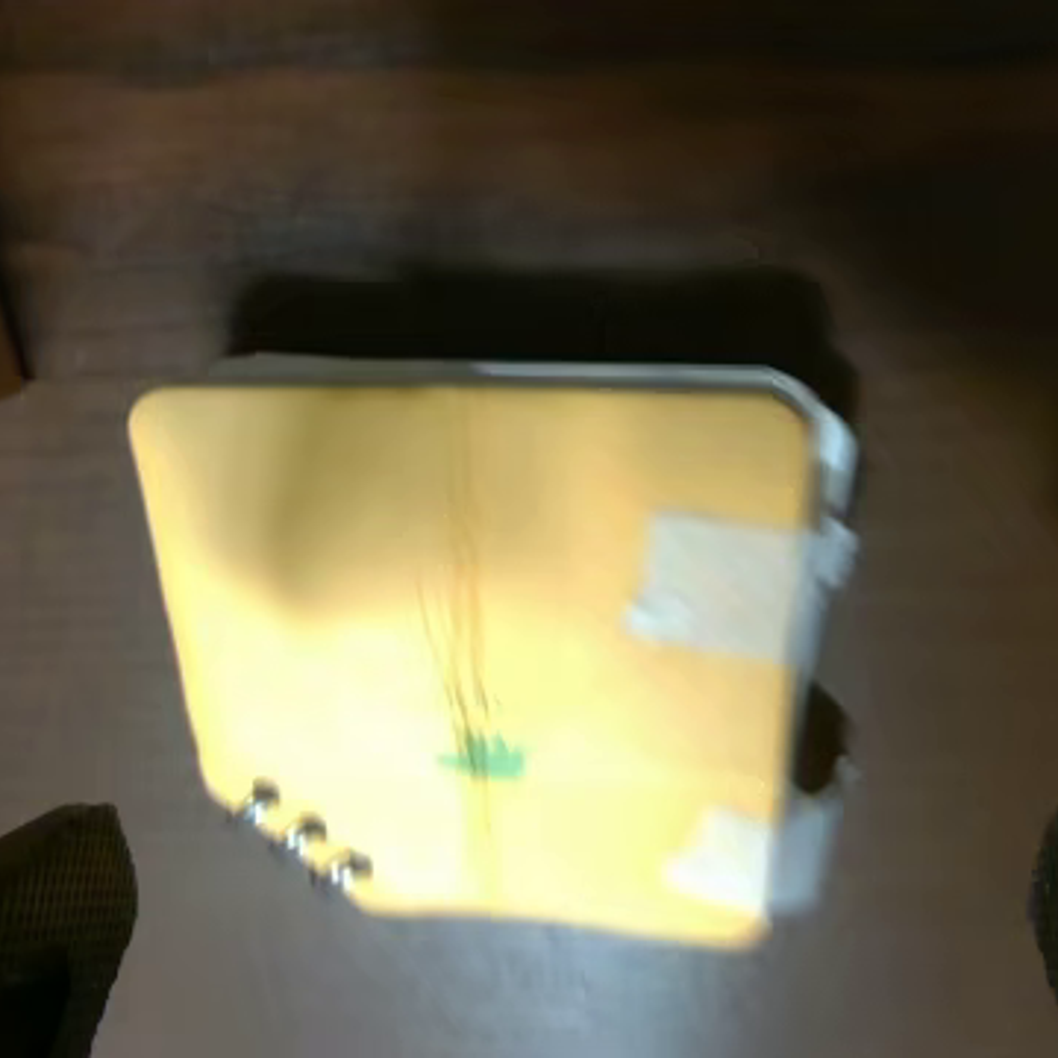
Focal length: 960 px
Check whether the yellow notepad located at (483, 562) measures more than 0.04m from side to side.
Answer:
Yep
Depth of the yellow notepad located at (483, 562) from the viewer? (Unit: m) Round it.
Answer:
0.11m
